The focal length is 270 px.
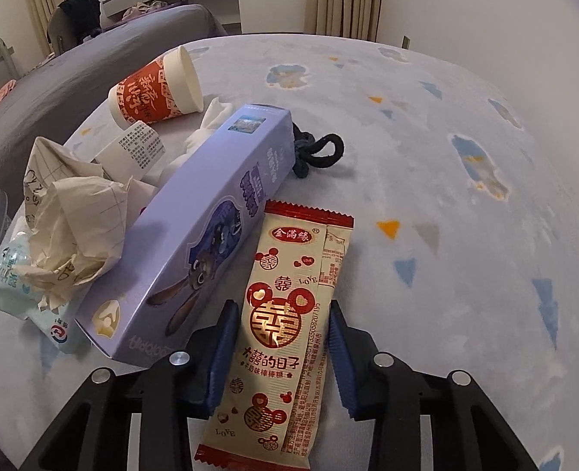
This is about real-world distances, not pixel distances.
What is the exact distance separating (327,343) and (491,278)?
0.124m

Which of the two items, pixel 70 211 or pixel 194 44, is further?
pixel 194 44

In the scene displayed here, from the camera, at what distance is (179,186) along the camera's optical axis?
0.371 ft

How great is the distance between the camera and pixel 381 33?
1.385m

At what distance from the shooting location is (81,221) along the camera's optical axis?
7.2 cm

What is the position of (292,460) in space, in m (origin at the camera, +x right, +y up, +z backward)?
(0.002, -0.090, -0.078)

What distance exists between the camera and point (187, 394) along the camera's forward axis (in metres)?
0.062

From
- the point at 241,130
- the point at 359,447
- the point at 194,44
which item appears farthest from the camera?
the point at 194,44

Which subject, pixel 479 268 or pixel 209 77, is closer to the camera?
pixel 479 268

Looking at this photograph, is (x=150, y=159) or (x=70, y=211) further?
(x=150, y=159)

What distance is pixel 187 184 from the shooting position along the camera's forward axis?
113 millimetres

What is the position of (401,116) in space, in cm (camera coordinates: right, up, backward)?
(11.4, 12.1, -23.3)

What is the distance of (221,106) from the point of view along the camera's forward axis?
18.3 cm

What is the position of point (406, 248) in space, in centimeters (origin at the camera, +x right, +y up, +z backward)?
(7.0, -0.7, -14.9)

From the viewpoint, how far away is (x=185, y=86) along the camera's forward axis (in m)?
0.186

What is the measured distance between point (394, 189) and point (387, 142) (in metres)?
0.057

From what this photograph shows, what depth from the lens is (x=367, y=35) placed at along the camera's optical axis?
1.492 m

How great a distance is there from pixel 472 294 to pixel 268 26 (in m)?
2.311

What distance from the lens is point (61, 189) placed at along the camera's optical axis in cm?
6.7

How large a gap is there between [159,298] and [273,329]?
0.047m

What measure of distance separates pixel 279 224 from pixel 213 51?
40.2cm

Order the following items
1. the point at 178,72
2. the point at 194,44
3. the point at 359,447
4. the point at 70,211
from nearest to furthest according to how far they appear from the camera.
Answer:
the point at 70,211
the point at 359,447
the point at 178,72
the point at 194,44

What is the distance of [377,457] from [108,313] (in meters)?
0.099
